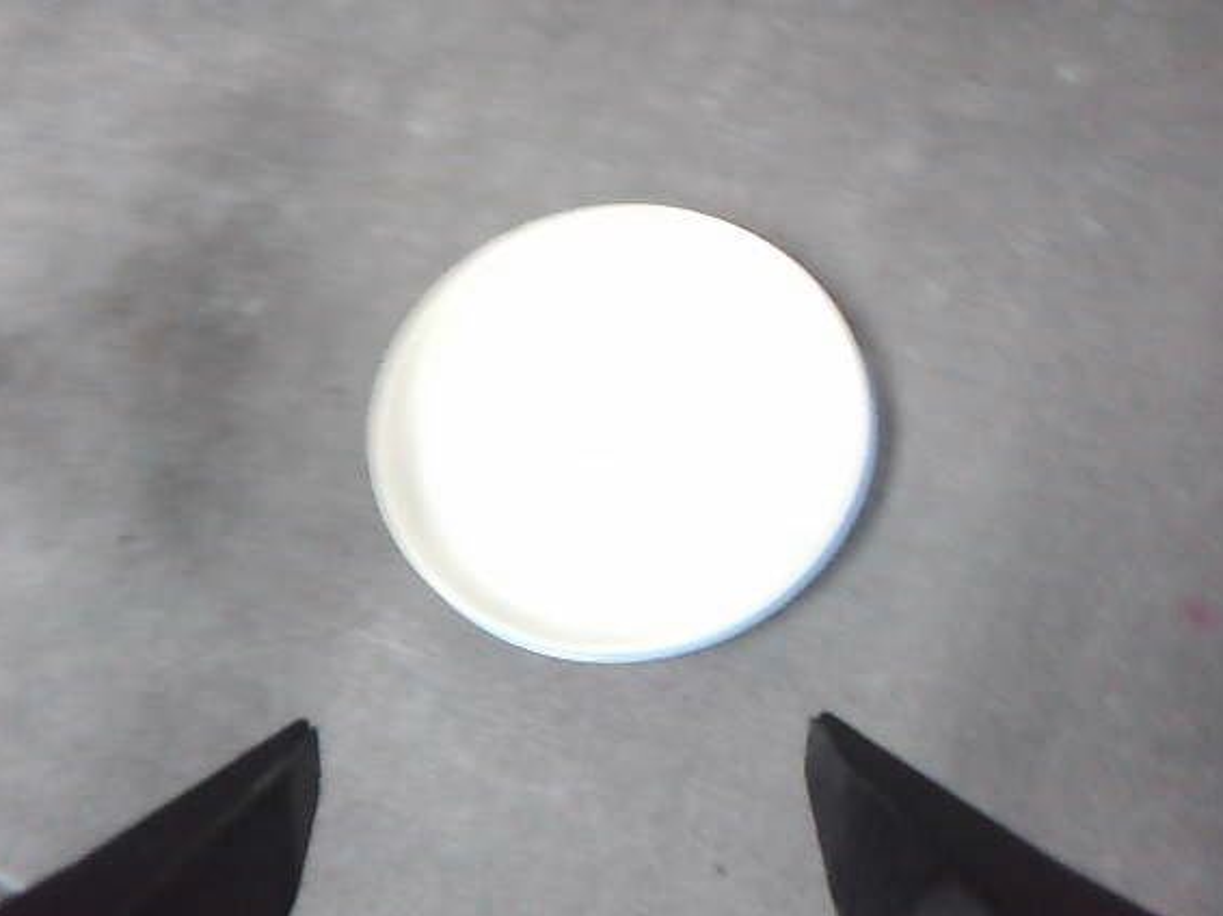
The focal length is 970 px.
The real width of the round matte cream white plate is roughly 21 centimeters.
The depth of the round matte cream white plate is 43 centimeters.
